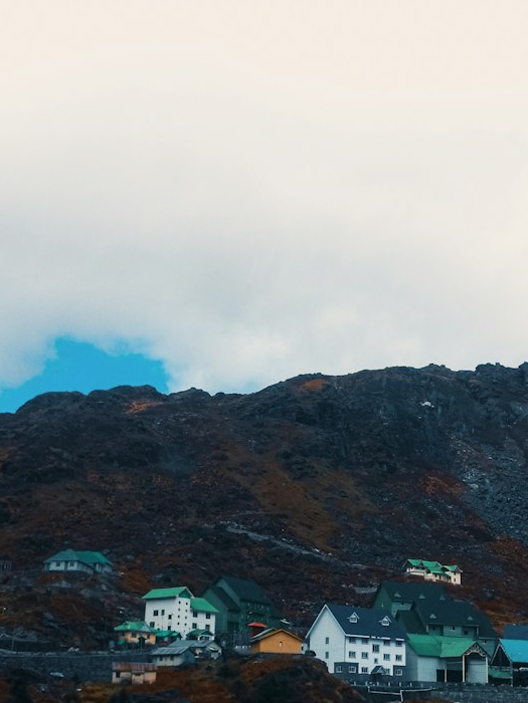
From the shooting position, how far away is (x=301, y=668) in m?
76.1

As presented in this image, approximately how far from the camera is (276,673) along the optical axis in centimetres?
7480

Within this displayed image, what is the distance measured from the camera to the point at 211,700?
243ft

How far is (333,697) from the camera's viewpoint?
72.3m

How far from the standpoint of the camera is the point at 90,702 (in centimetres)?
7484

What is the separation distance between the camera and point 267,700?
70.5 metres

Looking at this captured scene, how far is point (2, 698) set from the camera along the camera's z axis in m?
65.7
